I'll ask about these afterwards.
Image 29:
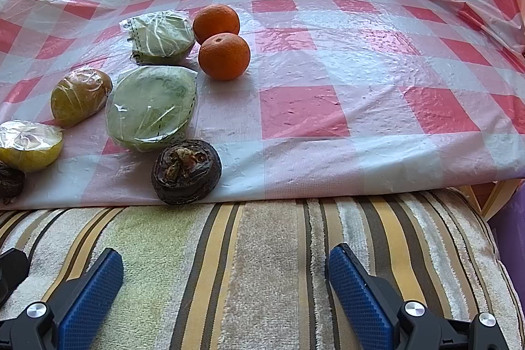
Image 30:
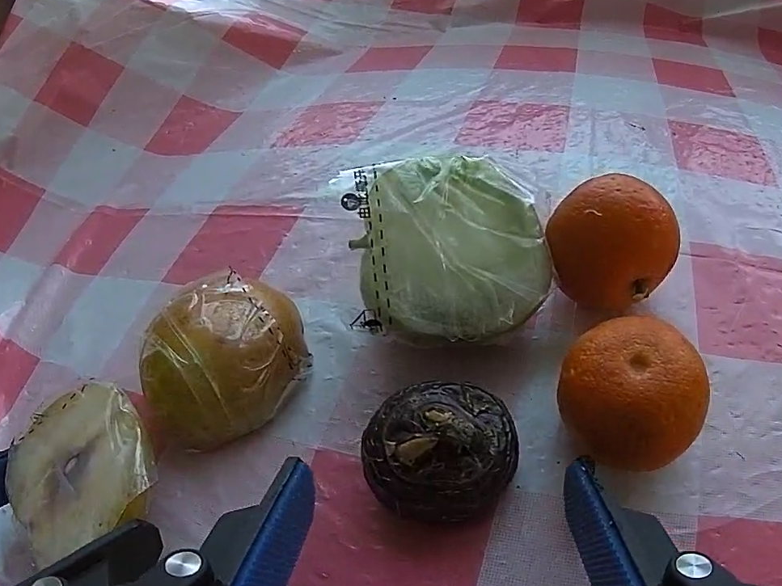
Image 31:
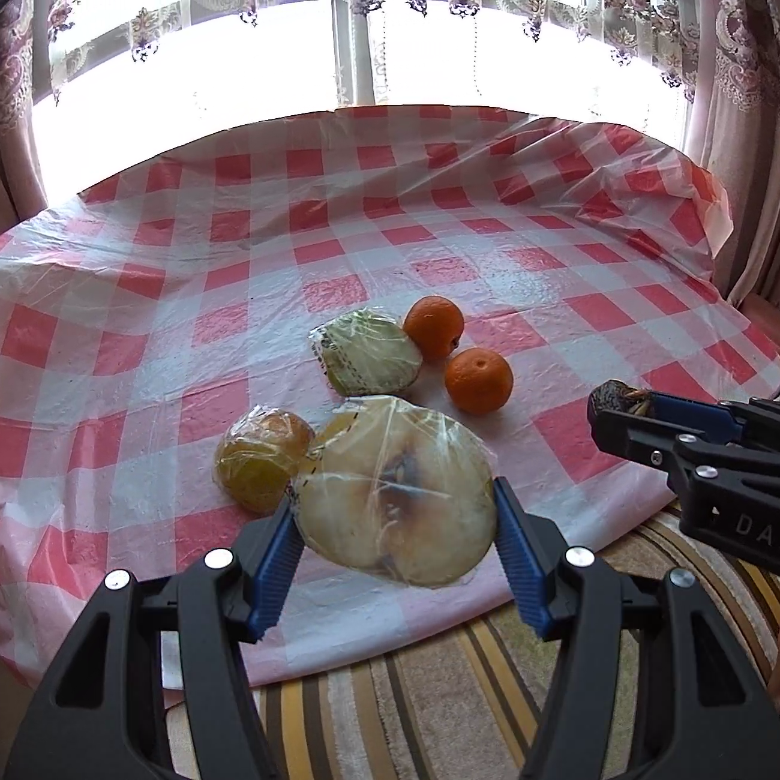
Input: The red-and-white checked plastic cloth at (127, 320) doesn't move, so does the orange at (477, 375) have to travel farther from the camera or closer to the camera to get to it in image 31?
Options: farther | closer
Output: farther
